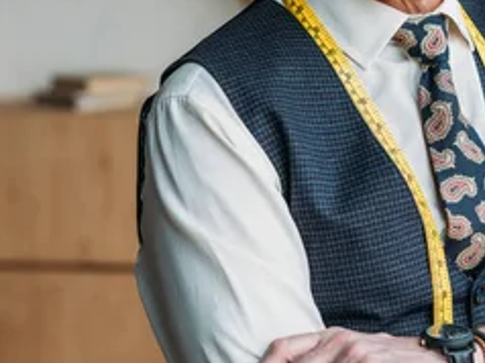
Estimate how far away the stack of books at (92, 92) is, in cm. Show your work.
Edges: (37, 94), (149, 91)
Physical size ≈ 27.4 cm
Size in the image = √((149 − 37)² + (94 − 91)²) = 112 px
Focal length ≈ 1610 px
Distance from the camera = focal length × physical size / size in the image = 1610 × 27.4 / 112 = 393.9 cm
